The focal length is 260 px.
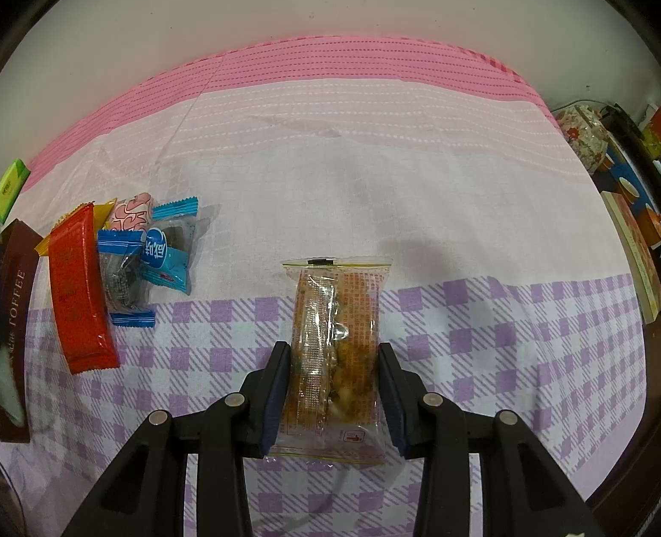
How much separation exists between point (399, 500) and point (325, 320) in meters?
0.109

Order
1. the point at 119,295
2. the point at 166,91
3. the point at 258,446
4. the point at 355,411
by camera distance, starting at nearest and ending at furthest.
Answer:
the point at 258,446 < the point at 355,411 < the point at 119,295 < the point at 166,91

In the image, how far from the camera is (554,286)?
145 millimetres

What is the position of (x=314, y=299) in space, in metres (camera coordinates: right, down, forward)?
(-0.007, 0.013, 0.111)

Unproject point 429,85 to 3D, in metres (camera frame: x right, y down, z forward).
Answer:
(0.120, -0.227, 0.249)

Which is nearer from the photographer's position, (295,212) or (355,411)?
(355,411)

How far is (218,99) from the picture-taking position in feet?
0.753

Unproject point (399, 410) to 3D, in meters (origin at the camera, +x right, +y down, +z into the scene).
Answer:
(0.021, 0.043, 0.070)

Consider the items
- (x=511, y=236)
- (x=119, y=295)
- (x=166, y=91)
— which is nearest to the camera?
(x=119, y=295)

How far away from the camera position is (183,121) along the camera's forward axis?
8.48 inches

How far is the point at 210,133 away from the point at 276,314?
18.2 cm

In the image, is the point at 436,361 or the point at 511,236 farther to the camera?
the point at 511,236

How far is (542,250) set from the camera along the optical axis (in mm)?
157

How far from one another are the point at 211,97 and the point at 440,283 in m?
0.301

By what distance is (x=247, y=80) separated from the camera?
9.61 inches

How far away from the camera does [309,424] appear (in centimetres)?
9.0

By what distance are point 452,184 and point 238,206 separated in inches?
6.10

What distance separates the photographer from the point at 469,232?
0.525 ft

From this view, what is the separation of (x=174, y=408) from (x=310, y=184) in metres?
0.165

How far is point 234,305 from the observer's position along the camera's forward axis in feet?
0.455

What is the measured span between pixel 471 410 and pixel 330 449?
0.270 feet

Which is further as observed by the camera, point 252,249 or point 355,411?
point 252,249

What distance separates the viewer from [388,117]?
21.0 cm
